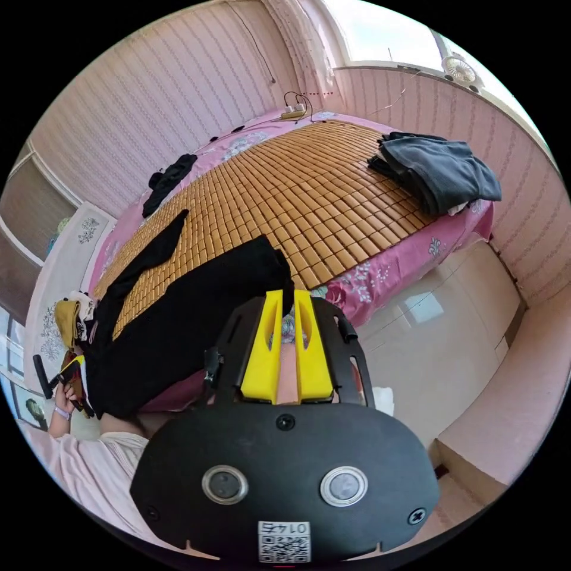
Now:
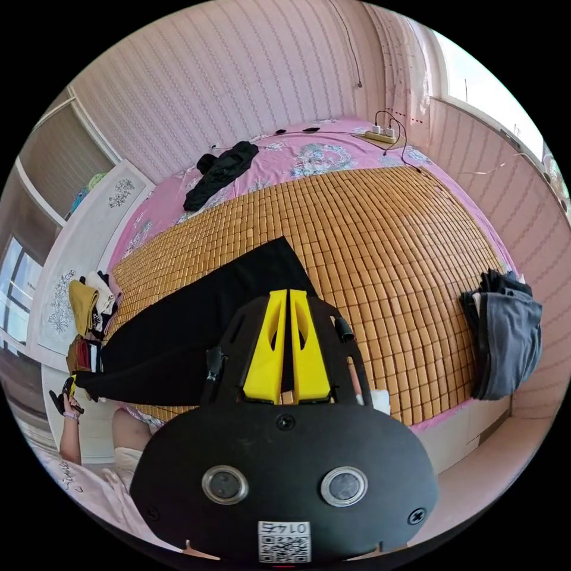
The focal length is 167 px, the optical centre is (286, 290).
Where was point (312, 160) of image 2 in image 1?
[238, 146]
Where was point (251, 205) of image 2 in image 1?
[193, 188]
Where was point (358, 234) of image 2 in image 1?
[270, 167]
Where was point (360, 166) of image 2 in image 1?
[274, 135]
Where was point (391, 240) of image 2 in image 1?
[297, 160]
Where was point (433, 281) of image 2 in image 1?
[339, 166]
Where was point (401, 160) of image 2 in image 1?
[310, 121]
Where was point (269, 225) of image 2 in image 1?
[206, 191]
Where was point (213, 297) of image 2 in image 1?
[168, 249]
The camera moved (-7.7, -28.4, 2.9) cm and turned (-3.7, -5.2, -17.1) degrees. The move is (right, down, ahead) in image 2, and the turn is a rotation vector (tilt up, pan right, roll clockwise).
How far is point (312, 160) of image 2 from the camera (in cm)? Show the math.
In image 1: (238, 146)
Lens distortion: too large to triangulate
Depth by eye ≈ 64.3 cm
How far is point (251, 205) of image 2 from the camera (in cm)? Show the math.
In image 1: (193, 188)
Lens distortion: too large to triangulate
Depth by eye ≈ 58.2 cm
